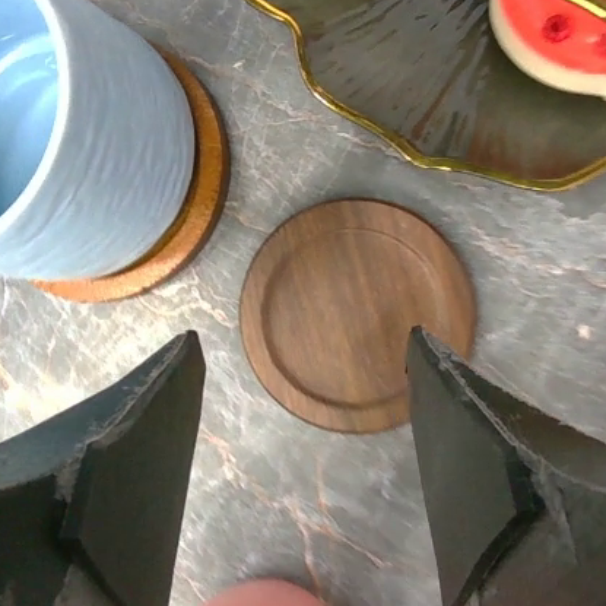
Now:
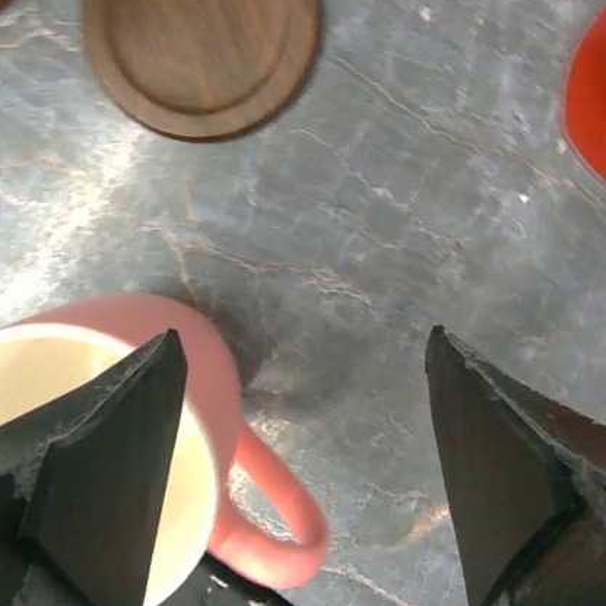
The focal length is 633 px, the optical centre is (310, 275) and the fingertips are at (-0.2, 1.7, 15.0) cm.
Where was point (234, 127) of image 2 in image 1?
[376, 426]
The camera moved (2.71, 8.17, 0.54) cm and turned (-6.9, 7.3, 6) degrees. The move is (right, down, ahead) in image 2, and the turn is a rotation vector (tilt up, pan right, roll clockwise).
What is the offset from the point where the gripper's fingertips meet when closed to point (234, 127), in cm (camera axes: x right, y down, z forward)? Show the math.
Match in image 1: (376, 426)
Lens distortion: small
Without the rotation = (376, 426) rotated by (6.9, -7.3, -6) degrees = (306, 343)
Shift in y = 343 - 127 = 216 px
Pixels from centre = 343 - 275 = 68 px
Depth = (focal length * move down - pixels from centre * move ahead) / shift = (633 * 8.17 - 68 * 0.54) / 216 = (5171.61 - 36.72) / 216 = 5134.89 / 216 = 23.8 cm
Right of the camera = (x - centre x) * depth / focal length = (234 - 310) * 23.8 / 633 = -2.9 cm
Down from the camera = (y - centre y) * depth / focal length = (127 - 275) * 23.8 / 633 = -5.6 cm
From the fingertips = (right, down, depth) - fingertips = (-2.9, -5.6, 23.8) - (-0.2, 1.7, 15.0) = (-2.7, -7.3, 8.8) cm
If I closed now, would that point be between the fingertips? no
